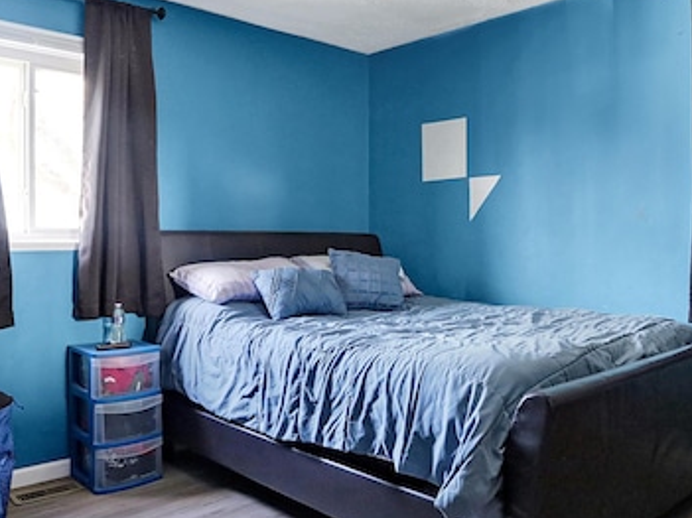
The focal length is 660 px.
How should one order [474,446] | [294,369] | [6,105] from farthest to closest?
[6,105] → [294,369] → [474,446]

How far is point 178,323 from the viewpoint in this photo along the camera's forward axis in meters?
3.39

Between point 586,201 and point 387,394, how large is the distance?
1.83 metres

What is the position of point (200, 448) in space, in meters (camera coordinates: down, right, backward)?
(0.89, -0.68, -3.22)

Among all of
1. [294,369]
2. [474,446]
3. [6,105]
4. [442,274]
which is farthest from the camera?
[442,274]

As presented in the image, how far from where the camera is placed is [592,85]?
3349 mm

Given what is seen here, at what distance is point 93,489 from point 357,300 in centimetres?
151

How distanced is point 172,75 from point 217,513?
2.27 meters

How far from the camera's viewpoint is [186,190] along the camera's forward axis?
148 inches

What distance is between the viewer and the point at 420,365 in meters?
2.10

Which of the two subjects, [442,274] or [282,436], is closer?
[282,436]

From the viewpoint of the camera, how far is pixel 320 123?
437cm

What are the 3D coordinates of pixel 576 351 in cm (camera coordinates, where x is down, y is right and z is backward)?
(31, 78, -221)

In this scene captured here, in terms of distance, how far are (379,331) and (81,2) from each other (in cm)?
224

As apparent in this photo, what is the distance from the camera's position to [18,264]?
321 centimetres

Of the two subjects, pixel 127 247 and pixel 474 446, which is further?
pixel 127 247

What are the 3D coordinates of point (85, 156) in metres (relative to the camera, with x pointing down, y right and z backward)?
(-0.51, -1.28, -3.37)

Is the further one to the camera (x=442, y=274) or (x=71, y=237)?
(x=442, y=274)

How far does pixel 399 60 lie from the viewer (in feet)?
14.5

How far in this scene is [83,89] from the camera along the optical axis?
3.36 metres

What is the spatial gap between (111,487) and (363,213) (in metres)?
2.37

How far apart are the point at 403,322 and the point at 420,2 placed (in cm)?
181

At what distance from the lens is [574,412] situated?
1859 millimetres
